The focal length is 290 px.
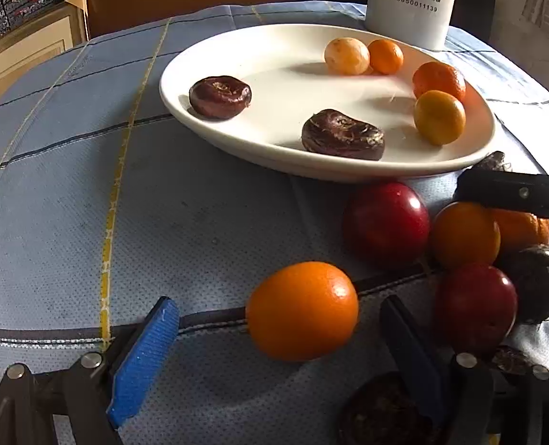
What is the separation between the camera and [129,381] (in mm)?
67

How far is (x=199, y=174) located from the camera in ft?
0.56

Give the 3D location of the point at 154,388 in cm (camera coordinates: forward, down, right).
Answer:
(9.9, 6.8, -5.0)

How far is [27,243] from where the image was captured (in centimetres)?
13.9

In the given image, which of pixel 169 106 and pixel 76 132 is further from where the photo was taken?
pixel 76 132

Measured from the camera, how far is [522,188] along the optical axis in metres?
0.10

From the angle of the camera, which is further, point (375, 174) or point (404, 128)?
point (404, 128)

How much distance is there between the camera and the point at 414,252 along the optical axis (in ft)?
0.38

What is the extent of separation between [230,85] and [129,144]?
85 millimetres

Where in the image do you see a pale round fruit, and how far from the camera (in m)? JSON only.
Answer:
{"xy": [347, 56], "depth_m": 0.228}

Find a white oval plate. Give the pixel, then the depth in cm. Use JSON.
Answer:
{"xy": [235, 68], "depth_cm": 24.1}

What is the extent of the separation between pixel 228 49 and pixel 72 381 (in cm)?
27.9

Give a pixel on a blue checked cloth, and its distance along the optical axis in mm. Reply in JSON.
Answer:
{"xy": [44, 197], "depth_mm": 162}

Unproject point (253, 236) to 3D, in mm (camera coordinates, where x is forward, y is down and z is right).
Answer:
(145, 7, -10)

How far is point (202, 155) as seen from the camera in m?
0.18

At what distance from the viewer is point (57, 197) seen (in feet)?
0.53

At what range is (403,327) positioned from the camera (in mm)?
88

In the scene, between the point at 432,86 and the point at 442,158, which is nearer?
the point at 442,158

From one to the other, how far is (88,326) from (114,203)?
76mm
